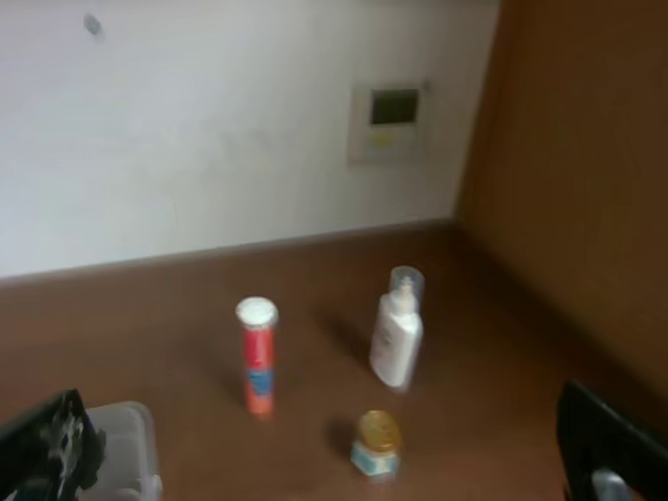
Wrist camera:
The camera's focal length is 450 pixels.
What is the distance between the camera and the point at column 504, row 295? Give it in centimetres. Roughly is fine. Approximately 68 cm.
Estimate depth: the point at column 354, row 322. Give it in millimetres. Approximately 599 mm.
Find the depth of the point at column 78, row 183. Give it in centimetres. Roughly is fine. Approximately 61 cm.
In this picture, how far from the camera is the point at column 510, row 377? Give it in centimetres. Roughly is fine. Approximately 55 cm.
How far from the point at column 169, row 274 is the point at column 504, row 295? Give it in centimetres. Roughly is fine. Approximately 49 cm.
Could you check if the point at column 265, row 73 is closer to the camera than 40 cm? No.
